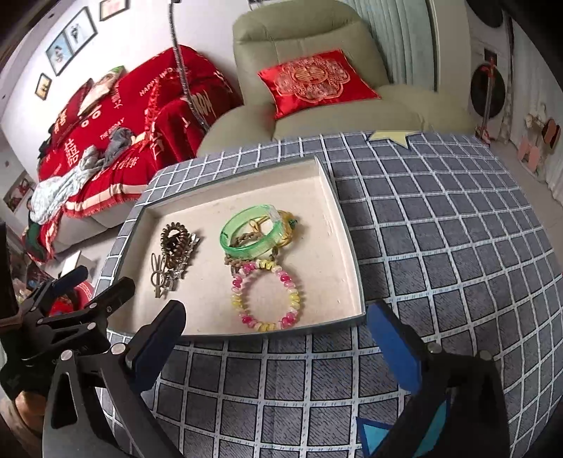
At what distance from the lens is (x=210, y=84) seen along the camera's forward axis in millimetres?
1005

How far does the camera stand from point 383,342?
83 mm

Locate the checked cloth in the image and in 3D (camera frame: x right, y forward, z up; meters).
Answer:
[440, 247], at (0.177, 0.183, -0.007)

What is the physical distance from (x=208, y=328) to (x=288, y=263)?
0.106 m

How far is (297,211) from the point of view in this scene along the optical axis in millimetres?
260

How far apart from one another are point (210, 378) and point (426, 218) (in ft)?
0.939

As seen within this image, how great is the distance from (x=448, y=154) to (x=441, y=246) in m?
0.209

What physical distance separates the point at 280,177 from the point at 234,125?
0.486 meters

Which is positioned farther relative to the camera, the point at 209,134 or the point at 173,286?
the point at 209,134

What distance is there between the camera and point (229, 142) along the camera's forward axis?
585mm

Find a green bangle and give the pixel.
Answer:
(252,233)

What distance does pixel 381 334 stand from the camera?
8.6cm

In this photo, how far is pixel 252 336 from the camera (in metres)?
0.157

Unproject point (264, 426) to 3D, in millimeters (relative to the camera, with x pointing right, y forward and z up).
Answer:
(-9, 131, -154)

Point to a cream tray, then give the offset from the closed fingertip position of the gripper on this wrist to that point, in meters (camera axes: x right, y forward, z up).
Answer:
(334, 211), offset (0.061, 0.092, 0.067)

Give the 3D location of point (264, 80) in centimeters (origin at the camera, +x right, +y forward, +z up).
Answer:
(-5.2, 79.6, 73.7)

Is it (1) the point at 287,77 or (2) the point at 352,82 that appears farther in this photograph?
(1) the point at 287,77

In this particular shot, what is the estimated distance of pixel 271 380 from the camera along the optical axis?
0.514 feet

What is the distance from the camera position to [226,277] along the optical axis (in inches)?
8.93

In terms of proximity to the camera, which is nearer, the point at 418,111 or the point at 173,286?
the point at 173,286
